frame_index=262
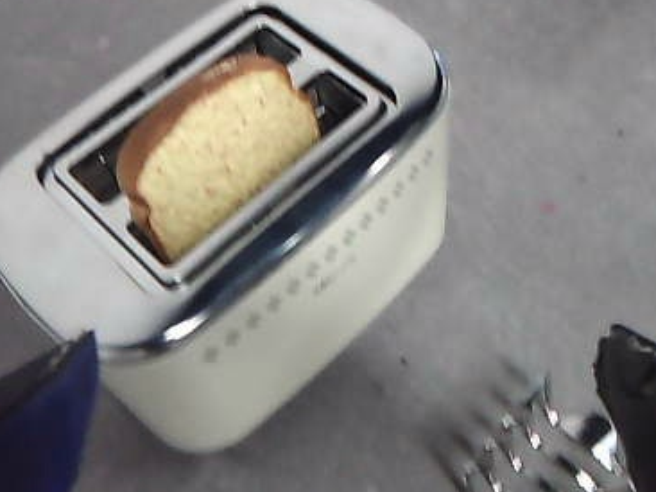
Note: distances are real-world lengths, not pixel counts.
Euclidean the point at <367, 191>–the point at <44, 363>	308 millimetres
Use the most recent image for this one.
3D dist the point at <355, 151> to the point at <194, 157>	83 millimetres
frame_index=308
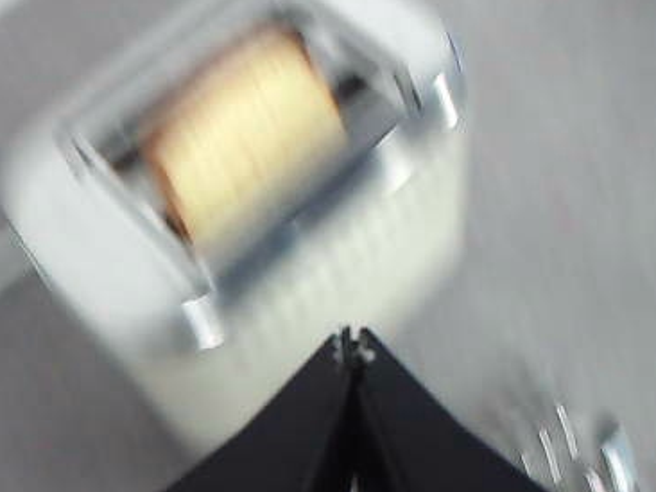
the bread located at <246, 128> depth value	405 millimetres
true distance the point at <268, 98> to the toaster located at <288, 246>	76 millimetres
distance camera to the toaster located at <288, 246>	412 millimetres
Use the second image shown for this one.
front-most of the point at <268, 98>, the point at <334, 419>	the point at <334, 419>
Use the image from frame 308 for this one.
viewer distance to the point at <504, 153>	644 millimetres
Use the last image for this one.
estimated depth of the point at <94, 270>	419 millimetres
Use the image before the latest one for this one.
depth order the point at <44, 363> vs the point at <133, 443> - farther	the point at <133, 443>
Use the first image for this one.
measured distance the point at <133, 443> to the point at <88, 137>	212 millimetres
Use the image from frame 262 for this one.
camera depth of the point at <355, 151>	419 millimetres
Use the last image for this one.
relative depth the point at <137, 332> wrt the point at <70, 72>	-330 millimetres
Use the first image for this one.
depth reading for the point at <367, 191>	417 millimetres
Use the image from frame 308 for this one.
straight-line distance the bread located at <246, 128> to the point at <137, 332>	113 millimetres
